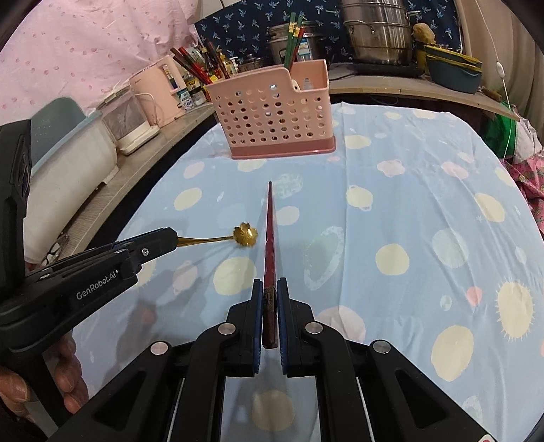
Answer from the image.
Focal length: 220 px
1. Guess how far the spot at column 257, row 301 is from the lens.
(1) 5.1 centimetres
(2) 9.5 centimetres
(2)
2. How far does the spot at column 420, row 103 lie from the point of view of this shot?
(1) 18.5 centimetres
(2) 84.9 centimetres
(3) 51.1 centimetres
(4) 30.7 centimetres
(3)
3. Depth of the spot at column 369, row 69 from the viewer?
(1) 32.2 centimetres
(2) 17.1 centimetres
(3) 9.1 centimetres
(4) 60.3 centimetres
(4)
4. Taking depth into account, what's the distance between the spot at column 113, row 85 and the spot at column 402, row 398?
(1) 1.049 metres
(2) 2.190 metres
(1)
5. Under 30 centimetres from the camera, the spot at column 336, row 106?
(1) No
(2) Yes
(1)
